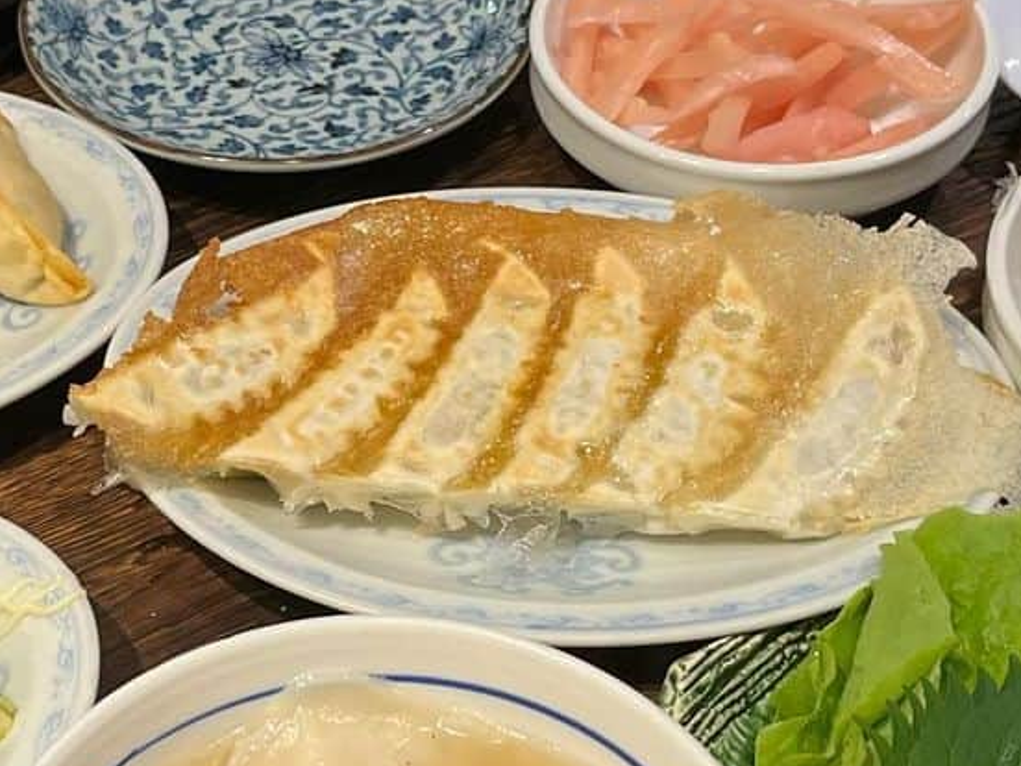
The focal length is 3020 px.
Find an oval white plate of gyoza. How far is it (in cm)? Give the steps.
Pixel: (500, 555)
Edges: (148, 487), (986, 502)
Span in pixels = sqrt((986 - 148)**2 + (502 - 487)**2) = 838 px
Actual span ~ 19.8 cm
Depth = focal length * actual span / span in pixels = 3020 * 19.8 / 838 = 71.4 cm
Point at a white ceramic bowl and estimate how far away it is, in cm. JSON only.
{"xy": [476, 685], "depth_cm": 60.7}
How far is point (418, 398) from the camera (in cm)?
73.9
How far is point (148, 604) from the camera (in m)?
0.722
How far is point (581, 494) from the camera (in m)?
0.717
